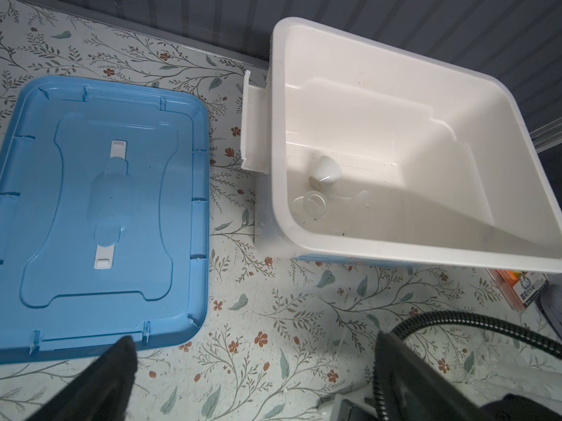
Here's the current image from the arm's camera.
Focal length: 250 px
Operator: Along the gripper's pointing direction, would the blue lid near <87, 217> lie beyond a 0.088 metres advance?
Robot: yes
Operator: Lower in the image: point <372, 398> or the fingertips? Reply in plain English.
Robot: In the image, point <372, 398> appears lower than the fingertips.
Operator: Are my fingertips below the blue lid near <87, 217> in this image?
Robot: Yes.
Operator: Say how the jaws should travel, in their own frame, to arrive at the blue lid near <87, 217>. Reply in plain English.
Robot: The hand-frame displacement from the fingertips to the blue lid near <87, 217> is 0.206 metres to the left, 0.057 metres down and 0.209 metres forward.
